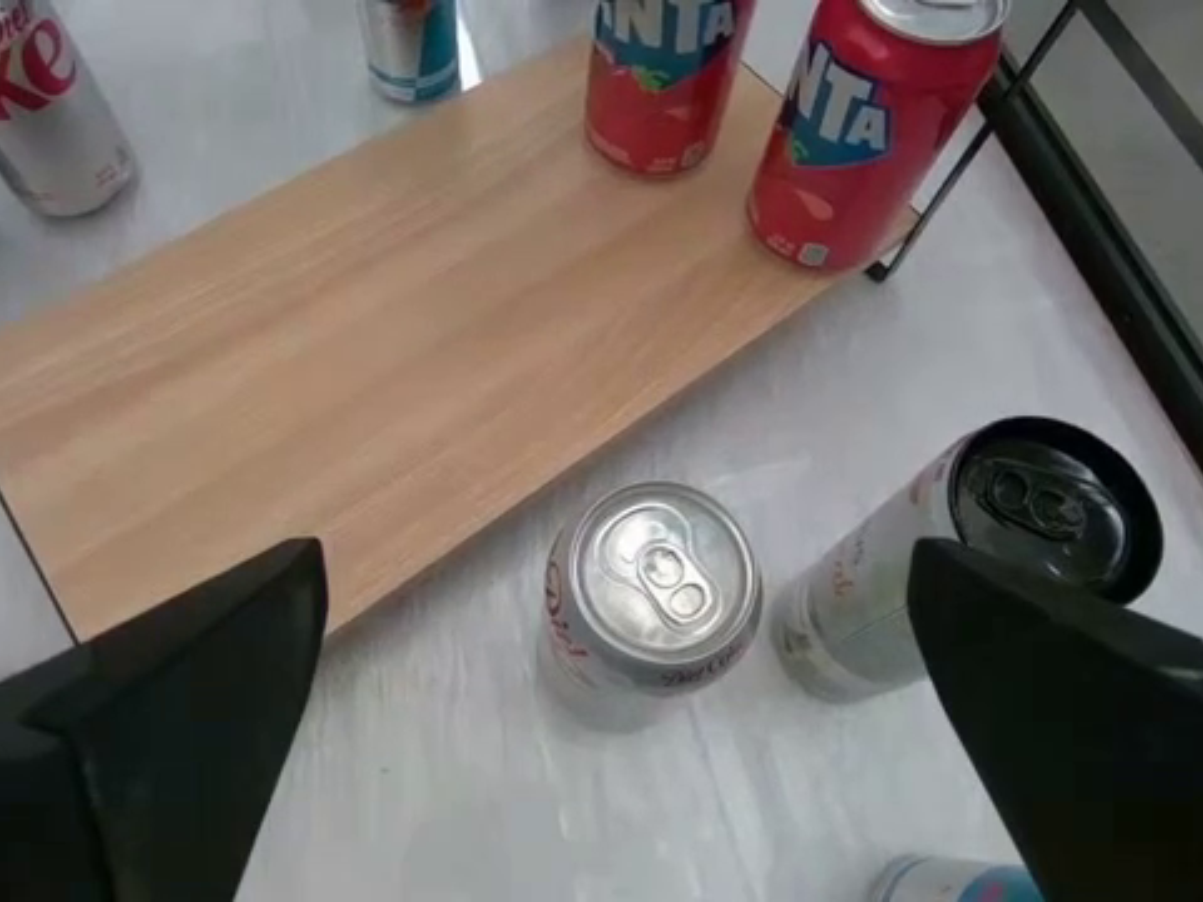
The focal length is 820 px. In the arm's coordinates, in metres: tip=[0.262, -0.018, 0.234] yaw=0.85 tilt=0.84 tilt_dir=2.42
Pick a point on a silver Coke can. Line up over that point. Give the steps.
Silver Coke can: pixel (657, 602)
Where the gripper would land: (579, 778)
Error right in the picture ≈ 0.019 m
Error up in the picture ≈ 0.034 m
Picture right, in the arm's axes = (cos(yaw), sin(yaw)) = (cos(0.85), sin(0.85)) = (0.660, 0.751)
Picture up, in the arm's axes = (-sin(yaw), cos(yaw)) = (-0.751, 0.660)
Move = error right × picture right + error up × picture up = 0.019 × (0.660, 0.751) + 0.034 × (-0.751, 0.660) = (-0.013, 0.037) m
Goal = tip + move = (0.262, -0.018) + (-0.013, 0.037) = (0.249, 0.019) m
Distance to move = √((-0.013)² + 0.037²) = 0.039 m
Lined up to begin with (within 0.02 m)? 0.039 ≥ 0.02, so no
